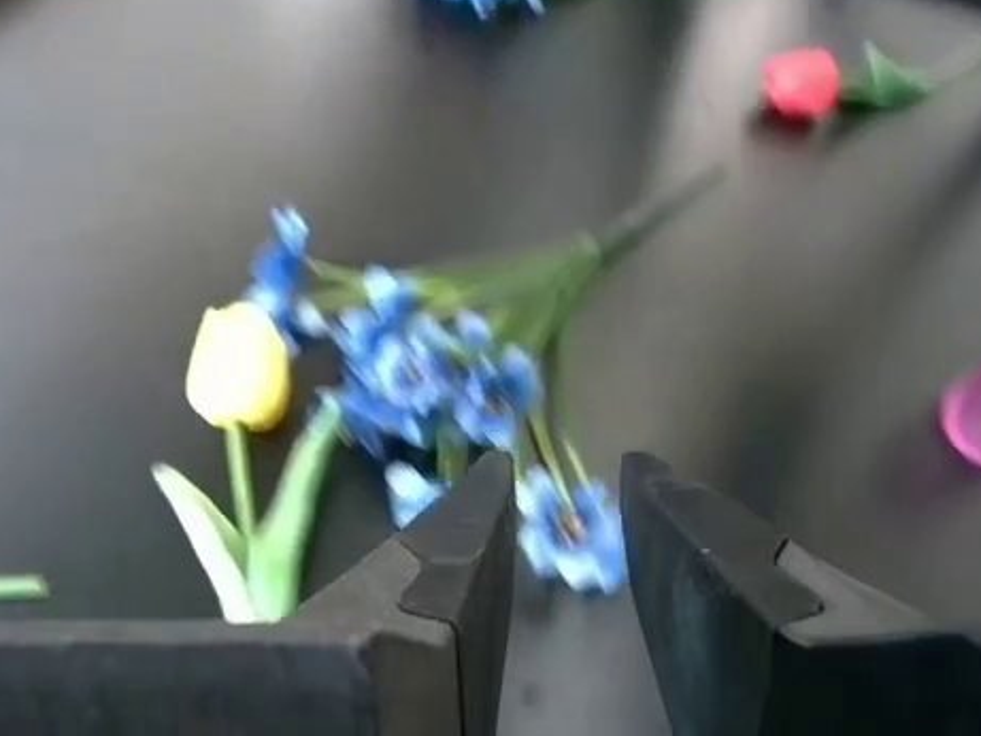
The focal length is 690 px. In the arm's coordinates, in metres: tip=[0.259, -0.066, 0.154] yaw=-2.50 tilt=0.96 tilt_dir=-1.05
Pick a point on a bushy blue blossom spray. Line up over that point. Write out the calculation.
Bushy blue blossom spray: pixel (428, 364)
Where the gripper would land: (464, 672)
Offset right in the image ≈ -0.022 m
Offset up in the image ≈ 0.098 m
Image right, in the arm's axes = (cos(yaw), sin(yaw)) = (cos(-2.50), sin(-2.50)) = (-0.801, -0.598)
Image up, in the arm's axes = (-sin(yaw), cos(yaw)) = (0.598, -0.801)
Move = offset right * image right + offset up * image up = -0.022 * (-0.801, -0.598) + 0.098 * (0.598, -0.801) = (0.076, -0.065) m
Target = tip + move = (0.259, -0.066) + (0.076, -0.065) = (0.335, -0.131) m
Length of the move = sqrt(0.076^2 + (-0.065)^2) = 0.100 m
Lined up before the move (within 0.02 m)? 0.100 >= 0.02, so no
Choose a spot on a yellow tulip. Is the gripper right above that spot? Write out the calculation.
Yellow tulip: pixel (237, 364)
Where the gripper would land: (464, 672)
Offset right in the image ≈ -0.096 m
Offset up in the image ≈ 0.104 m
Image right, in the arm's axes = (cos(yaw), sin(yaw)) = (cos(-2.50), sin(-2.50)) = (-0.801, -0.598)
Image up, in the arm's axes = (-sin(yaw), cos(yaw)) = (0.598, -0.801)
Move = offset right * image right + offset up * image up = -0.096 * (-0.801, -0.598) + 0.104 * (0.598, -0.801) = (0.139, -0.026) m
Target = tip + move = (0.259, -0.066) + (0.139, -0.026) = (0.398, -0.092) m
Length of the move = sqrt(0.139^2 + (-0.026)^2) = 0.141 m
Lined up (within 0.02 m)? 0.141 >= 0.02, so no
